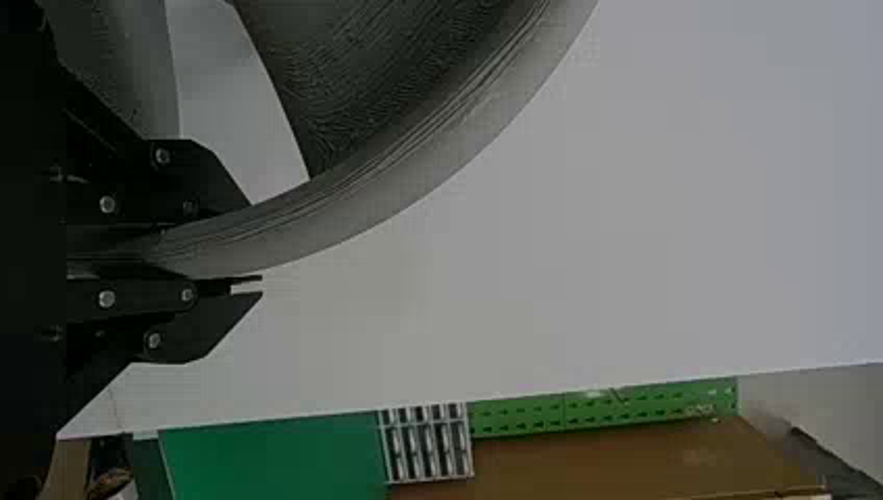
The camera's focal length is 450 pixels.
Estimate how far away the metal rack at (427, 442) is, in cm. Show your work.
Real size ~ 21.8 cm
Edge pixels: (384, 448), (469, 438)
Apparent size = sqrt((469 - 384)**2 + (448 - 438)**2) = 86 px
Depth = focal length * real size / apparent size = 450 * 21.8 / 86 = 114.1 cm
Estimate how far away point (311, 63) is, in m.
0.123
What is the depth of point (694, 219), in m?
0.305
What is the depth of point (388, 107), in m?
0.121
